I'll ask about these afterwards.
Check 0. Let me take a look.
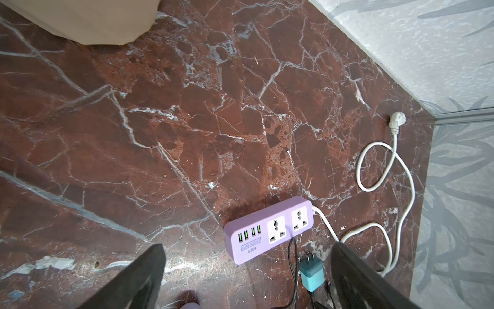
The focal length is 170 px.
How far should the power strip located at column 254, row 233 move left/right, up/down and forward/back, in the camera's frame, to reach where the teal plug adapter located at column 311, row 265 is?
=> right: 0.113 meters, down: 0.089 meters, forward: 0.071 meters
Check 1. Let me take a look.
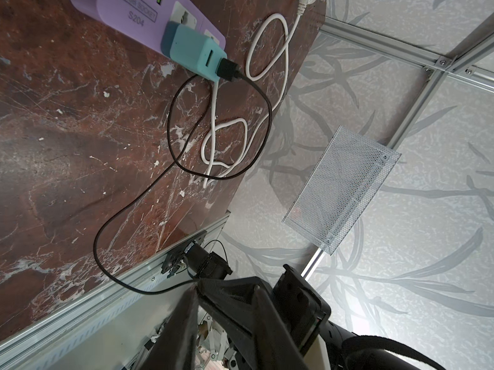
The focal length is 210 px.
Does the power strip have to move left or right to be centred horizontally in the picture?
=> right
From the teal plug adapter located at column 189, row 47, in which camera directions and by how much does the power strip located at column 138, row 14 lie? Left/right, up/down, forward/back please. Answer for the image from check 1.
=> left: 0.035 meters, up: 0.014 meters, back: 0.015 meters
